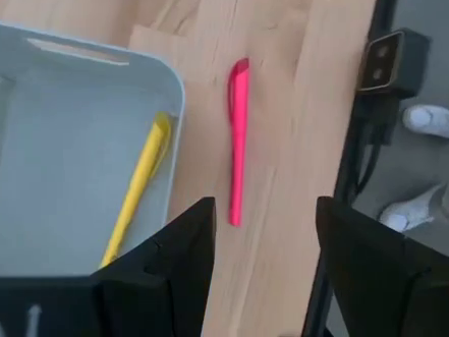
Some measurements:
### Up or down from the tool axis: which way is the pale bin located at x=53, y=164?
down

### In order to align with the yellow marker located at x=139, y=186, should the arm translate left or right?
left

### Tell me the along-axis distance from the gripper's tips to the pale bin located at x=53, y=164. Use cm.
~14.1 cm

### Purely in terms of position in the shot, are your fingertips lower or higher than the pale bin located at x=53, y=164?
lower

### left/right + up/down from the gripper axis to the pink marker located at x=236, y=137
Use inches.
0.5 in to the left; 1.0 in down

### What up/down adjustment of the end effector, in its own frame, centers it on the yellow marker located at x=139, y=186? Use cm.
5.5 cm down

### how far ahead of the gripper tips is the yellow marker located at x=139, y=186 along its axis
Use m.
~0.138 m

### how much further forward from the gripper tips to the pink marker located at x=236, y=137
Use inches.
~6.7 in

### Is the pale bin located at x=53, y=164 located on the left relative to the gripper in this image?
yes

